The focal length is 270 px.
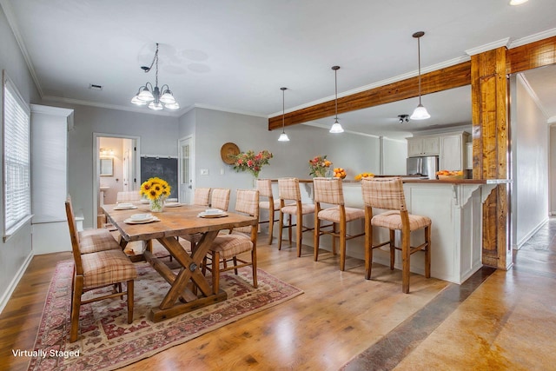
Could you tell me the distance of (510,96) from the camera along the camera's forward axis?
10.2 feet

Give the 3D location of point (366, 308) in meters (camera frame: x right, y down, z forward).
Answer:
(0.70, 0.98, 2.15)

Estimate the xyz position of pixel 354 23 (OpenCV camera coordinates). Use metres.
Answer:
(0.71, -1.53, 2.54)

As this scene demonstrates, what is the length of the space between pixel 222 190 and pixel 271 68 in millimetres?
1751

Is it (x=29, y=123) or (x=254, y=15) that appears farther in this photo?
(x=29, y=123)

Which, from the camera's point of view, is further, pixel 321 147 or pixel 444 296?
pixel 321 147

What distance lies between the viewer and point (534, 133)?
4.79m

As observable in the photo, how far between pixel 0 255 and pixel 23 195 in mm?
1294

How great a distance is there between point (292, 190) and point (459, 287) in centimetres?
210

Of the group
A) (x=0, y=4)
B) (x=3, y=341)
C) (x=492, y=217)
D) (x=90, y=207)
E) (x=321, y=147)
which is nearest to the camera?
(x=3, y=341)

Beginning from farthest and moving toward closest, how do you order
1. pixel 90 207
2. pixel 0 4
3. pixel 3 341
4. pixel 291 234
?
pixel 90 207 > pixel 291 234 > pixel 0 4 > pixel 3 341

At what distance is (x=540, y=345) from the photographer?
1.68m

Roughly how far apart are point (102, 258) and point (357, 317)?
191cm

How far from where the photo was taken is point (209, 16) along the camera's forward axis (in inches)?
95.3

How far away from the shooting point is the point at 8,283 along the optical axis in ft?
7.85

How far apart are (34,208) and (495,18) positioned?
5.71 meters

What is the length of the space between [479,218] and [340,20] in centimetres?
259

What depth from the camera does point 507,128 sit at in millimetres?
2920

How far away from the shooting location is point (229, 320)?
77.4 inches

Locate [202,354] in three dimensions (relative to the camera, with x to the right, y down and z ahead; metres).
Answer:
(-0.44, 1.00, 1.60)

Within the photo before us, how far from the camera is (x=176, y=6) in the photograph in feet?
7.45

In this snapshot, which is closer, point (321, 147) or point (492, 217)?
point (492, 217)

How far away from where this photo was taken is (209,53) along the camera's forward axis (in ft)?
10.3
